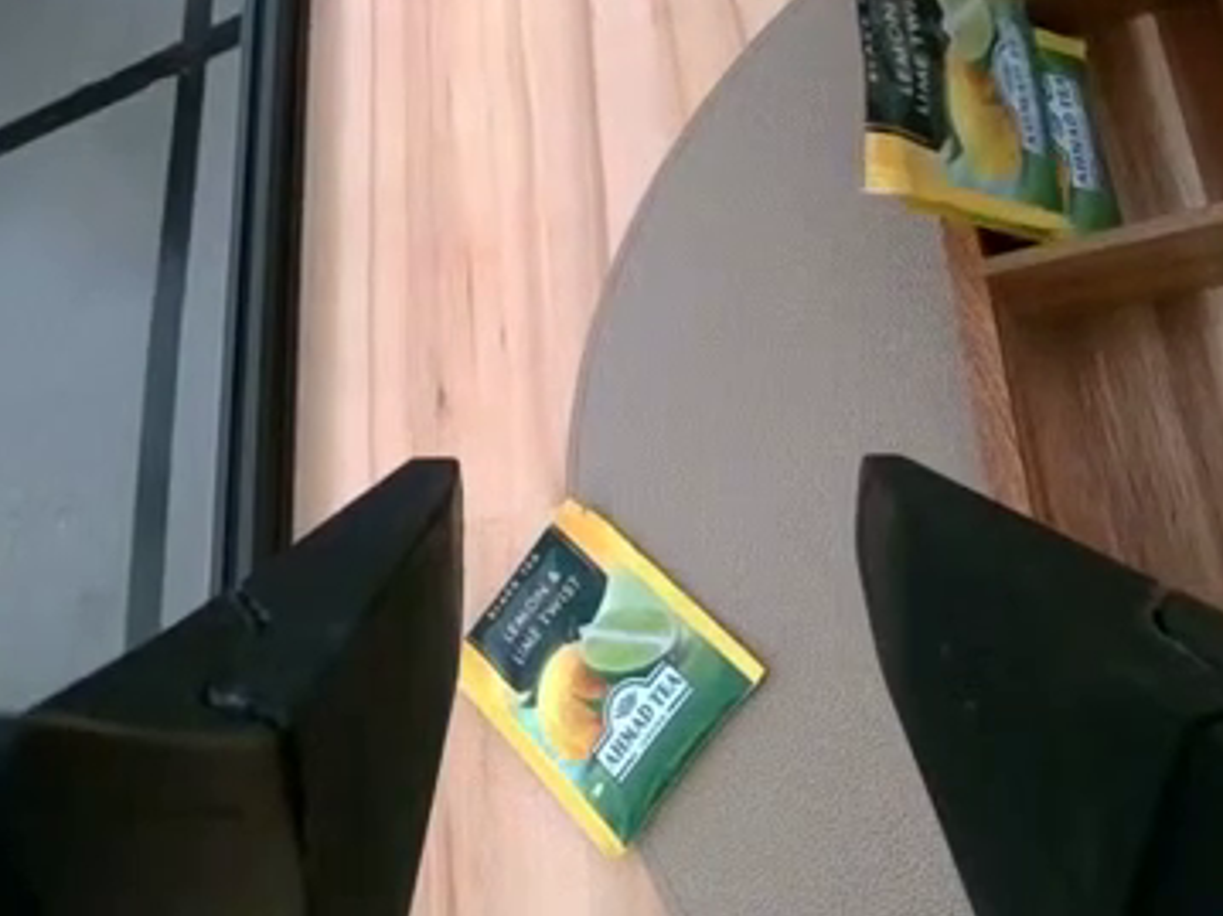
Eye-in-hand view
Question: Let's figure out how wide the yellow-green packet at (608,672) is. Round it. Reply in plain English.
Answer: I'd say 7 centimetres.

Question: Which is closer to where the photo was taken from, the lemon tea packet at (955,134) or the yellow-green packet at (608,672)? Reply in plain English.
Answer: The lemon tea packet, it seems.

